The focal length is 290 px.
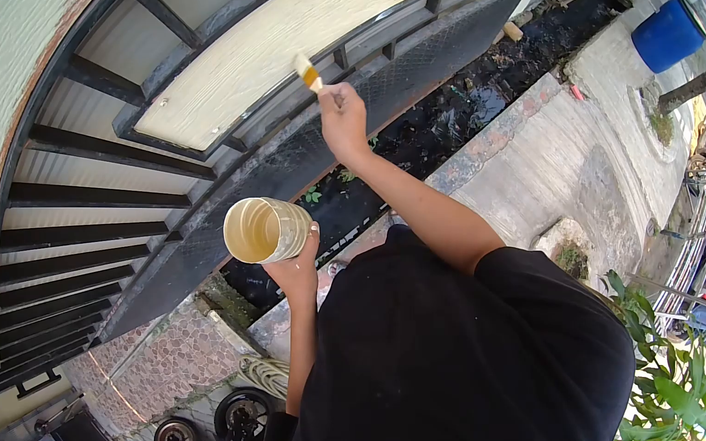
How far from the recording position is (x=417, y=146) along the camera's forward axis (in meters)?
1.727

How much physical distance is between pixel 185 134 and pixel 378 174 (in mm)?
328

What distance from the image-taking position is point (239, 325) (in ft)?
4.921

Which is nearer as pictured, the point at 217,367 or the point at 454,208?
the point at 454,208

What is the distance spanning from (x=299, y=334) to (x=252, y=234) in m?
0.176

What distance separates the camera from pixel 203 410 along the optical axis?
160.7 centimetres

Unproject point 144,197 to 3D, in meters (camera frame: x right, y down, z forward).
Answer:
(-0.417, -0.049, 0.458)

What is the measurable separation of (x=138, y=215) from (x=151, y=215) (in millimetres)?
38

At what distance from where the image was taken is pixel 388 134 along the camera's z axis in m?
1.670

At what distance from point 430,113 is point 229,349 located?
6.376 feet

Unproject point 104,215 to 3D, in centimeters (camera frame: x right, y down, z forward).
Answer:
(-49.9, -1.4, 41.0)

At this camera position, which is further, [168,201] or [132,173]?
[168,201]

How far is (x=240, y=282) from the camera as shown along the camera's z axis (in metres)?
1.782

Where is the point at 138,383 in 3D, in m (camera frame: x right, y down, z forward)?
(-1.790, 1.365, 1.572)

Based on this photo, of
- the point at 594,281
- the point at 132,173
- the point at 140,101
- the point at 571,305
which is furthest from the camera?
the point at 594,281

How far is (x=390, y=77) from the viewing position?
0.791 m

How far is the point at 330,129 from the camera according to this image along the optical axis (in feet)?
1.323

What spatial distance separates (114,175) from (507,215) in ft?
5.369

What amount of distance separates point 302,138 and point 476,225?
1.816ft

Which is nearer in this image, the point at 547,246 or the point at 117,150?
the point at 117,150

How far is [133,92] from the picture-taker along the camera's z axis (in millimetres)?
247

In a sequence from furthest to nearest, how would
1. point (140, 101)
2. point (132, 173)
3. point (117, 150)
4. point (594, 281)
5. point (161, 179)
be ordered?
1. point (594, 281)
2. point (161, 179)
3. point (132, 173)
4. point (117, 150)
5. point (140, 101)

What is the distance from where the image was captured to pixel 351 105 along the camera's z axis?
41.0 cm
